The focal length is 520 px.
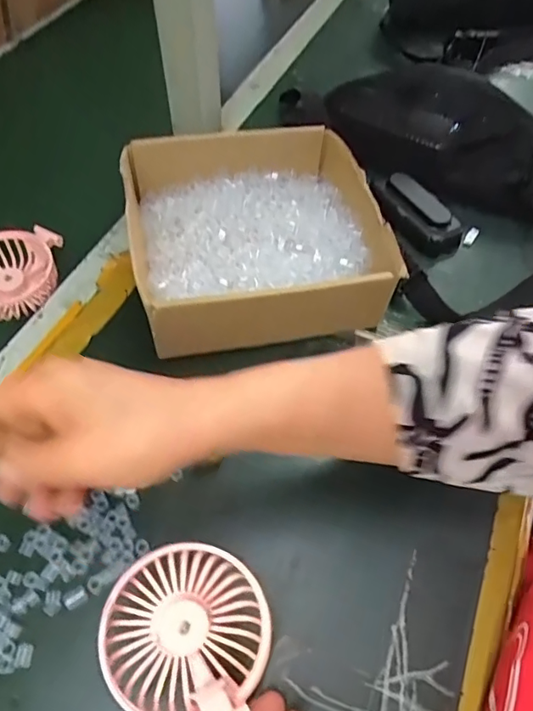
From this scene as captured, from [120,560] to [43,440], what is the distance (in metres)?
0.124

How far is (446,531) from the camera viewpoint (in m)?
0.375

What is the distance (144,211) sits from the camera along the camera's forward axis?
50.0cm

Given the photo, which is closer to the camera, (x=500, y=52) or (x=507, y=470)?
(x=507, y=470)

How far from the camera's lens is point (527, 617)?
0.285 meters

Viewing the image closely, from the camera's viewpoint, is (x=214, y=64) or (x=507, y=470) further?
(x=214, y=64)

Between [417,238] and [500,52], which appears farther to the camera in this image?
[500,52]

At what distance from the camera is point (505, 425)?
298 millimetres

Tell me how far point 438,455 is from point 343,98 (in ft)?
1.296

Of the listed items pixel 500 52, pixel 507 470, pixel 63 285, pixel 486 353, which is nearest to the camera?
pixel 486 353

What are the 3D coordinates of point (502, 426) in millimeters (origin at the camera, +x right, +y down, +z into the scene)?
(134, 40, 298)

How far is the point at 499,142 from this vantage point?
52.2 centimetres

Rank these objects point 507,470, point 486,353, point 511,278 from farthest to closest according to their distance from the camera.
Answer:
point 511,278 → point 507,470 → point 486,353

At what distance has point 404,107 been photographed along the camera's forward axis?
21.75 inches

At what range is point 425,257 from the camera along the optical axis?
51.6 cm

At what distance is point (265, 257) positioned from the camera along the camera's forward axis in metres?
0.466

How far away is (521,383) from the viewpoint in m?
0.292

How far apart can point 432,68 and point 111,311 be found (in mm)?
433

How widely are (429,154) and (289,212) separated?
0.156m

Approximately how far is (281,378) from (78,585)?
0.645 feet

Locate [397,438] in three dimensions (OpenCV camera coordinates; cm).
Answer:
(7.6, 4.9, 30.3)

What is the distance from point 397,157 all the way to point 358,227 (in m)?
0.135

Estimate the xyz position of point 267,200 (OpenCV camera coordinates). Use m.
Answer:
(0.001, -0.151, 0.519)
